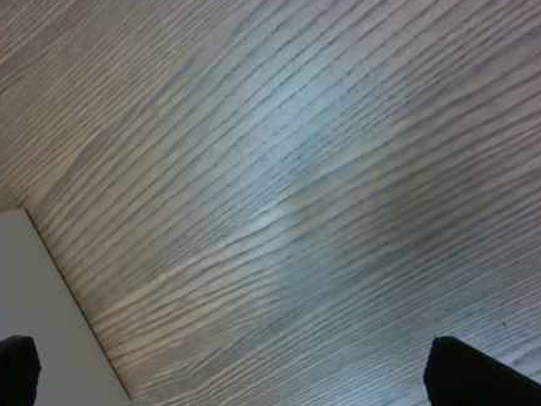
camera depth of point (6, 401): 7.8 centimeters.
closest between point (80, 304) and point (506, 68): Point (506, 68).
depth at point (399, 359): 29.2 centimeters.
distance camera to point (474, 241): 27.4 centimeters.
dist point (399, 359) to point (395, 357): 0.3 centimeters.
